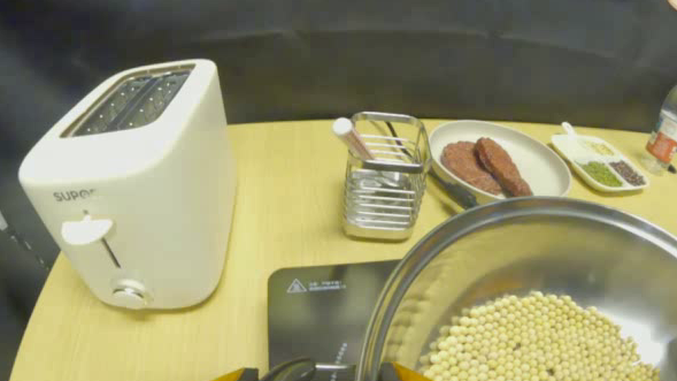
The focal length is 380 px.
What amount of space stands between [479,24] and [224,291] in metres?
0.523

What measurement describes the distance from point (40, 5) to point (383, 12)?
1.656 ft

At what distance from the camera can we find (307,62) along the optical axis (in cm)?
50.6

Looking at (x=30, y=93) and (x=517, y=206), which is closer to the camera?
(x=517, y=206)

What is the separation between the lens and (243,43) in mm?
468

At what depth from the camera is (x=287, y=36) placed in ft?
1.554

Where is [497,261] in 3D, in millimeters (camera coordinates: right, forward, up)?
(102, 216, -50)

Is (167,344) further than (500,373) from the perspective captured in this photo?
Yes

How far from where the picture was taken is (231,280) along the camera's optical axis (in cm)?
29.5

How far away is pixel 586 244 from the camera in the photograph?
21.5cm

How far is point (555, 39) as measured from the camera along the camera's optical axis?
1.560ft

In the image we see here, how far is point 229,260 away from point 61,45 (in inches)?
17.61

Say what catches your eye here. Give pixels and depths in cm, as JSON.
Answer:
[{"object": "pot", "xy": [563, 343], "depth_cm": 18.8}]

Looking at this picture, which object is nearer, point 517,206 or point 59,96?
point 517,206

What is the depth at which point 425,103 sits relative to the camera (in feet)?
1.880

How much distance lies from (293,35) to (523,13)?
35.0 centimetres

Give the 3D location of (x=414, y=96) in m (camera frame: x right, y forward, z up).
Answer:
(0.122, 0.562, 0.171)

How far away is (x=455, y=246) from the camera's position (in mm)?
195
